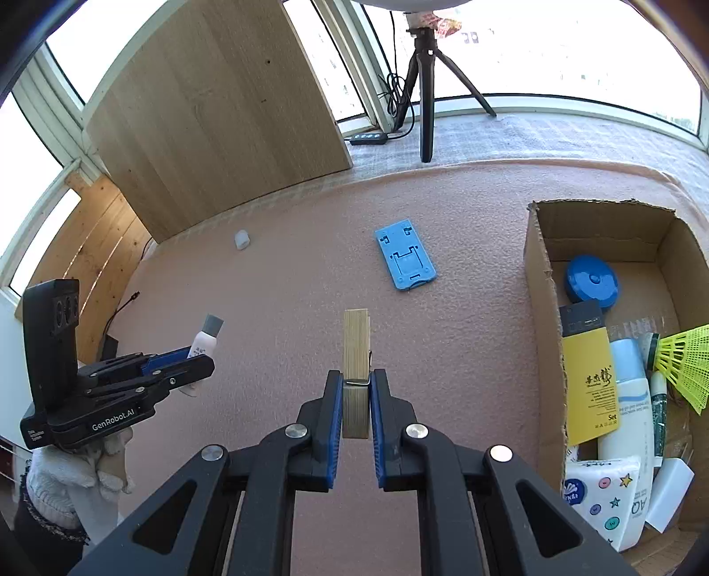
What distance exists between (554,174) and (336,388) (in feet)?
1.07

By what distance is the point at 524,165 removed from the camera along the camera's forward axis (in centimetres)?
25.0

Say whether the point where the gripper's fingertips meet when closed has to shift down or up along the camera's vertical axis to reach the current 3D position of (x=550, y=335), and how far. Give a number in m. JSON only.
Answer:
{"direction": "up", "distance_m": 0.021}

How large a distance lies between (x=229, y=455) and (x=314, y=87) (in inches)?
15.52

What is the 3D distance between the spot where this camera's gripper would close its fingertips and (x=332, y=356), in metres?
0.10

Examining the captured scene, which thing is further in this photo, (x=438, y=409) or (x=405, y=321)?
(x=405, y=321)

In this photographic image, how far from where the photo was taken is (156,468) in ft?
0.73

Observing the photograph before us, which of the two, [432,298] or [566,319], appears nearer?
[566,319]

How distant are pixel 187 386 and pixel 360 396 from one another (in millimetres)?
159

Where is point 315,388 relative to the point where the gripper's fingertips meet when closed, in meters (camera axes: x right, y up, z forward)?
(-0.034, -0.029, 0.083)

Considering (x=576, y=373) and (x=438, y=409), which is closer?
(x=576, y=373)

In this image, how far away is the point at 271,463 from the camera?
63 millimetres

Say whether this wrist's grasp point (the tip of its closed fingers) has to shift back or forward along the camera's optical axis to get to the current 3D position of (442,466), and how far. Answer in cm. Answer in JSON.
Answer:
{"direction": "back", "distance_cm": 6.7}

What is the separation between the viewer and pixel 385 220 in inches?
10.98

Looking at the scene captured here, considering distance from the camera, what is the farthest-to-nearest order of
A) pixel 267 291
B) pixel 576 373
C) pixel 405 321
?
1. pixel 267 291
2. pixel 405 321
3. pixel 576 373

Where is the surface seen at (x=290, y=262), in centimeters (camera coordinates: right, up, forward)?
(-7.3, 5.0, 30.1)

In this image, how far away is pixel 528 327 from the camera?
6.77 inches

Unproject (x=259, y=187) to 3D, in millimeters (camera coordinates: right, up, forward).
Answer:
(-163, 204, 411)

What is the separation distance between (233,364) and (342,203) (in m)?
0.23

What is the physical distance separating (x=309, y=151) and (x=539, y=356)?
0.38m

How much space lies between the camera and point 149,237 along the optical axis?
59.7 centimetres

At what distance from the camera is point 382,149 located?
369 millimetres

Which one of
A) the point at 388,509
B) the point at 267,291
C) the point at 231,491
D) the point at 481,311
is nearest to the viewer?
the point at 231,491

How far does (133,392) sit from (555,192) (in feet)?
1.35

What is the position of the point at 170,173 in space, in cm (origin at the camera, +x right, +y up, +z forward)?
(-36.2, 26.2, 39.6)

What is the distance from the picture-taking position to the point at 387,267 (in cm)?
24.6

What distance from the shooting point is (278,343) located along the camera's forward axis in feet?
0.81
